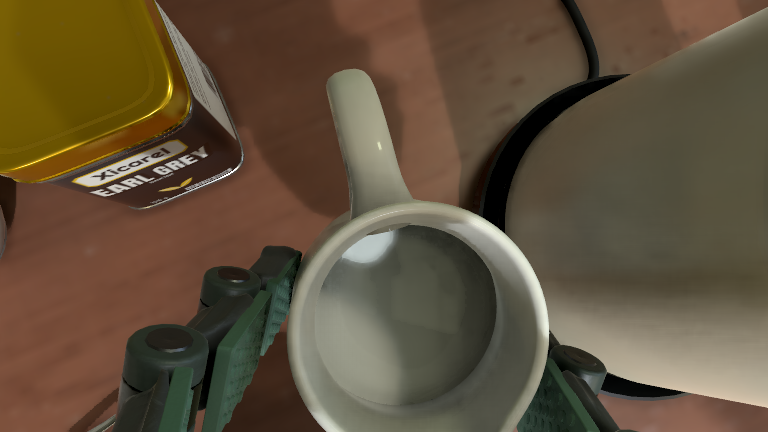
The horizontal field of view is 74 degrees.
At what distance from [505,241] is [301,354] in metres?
0.055

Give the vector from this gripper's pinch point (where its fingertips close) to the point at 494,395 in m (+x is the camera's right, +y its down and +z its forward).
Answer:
(0.024, 0.009, -0.036)

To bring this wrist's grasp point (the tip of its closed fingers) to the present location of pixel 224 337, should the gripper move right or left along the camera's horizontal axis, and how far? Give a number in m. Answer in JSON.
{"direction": "left", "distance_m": 0.040}

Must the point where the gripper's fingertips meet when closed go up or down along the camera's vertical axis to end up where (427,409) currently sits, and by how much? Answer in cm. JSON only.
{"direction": "down", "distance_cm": 2.0}

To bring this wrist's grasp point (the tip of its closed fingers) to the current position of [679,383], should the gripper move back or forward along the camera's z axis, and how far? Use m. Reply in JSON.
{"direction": "forward", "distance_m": 0.029}

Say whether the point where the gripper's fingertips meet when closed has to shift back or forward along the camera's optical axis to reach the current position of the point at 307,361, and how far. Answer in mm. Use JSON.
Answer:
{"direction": "back", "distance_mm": 44}

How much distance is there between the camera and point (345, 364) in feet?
0.572

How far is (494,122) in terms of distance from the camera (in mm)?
308

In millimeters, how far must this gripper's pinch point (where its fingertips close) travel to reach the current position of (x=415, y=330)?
12

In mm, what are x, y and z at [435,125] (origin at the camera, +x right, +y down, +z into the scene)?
(31, -54, 306)

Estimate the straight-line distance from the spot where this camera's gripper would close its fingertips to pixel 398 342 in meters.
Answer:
0.011

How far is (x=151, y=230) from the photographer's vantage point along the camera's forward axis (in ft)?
0.959

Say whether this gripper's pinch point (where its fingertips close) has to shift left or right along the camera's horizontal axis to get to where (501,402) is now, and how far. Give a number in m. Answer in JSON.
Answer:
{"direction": "right", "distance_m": 0.025}

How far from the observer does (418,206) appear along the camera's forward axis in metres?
0.121

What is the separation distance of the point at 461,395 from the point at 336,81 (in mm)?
96

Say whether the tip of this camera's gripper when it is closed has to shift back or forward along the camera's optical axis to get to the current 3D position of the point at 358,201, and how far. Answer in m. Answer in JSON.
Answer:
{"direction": "back", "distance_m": 0.034}

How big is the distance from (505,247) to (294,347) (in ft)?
0.179

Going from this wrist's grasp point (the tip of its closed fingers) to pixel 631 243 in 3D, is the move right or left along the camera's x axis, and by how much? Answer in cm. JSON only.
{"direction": "right", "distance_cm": 7.4}

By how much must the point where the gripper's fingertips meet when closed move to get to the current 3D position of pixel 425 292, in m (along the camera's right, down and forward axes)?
(0.010, -0.011, 0.011)

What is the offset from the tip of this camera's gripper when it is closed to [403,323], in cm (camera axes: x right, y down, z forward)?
(0.2, 0.0, 1.0)
